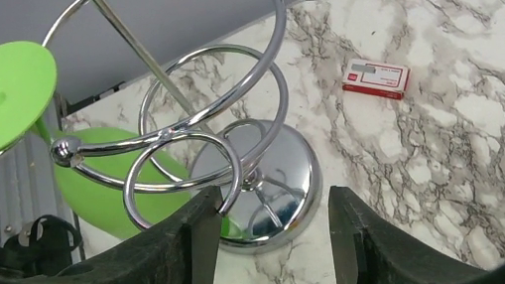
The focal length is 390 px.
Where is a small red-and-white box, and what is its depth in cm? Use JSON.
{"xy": [375, 79], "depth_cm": 44.0}
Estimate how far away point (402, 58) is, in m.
0.465
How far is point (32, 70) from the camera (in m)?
0.208
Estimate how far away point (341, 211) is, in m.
0.117
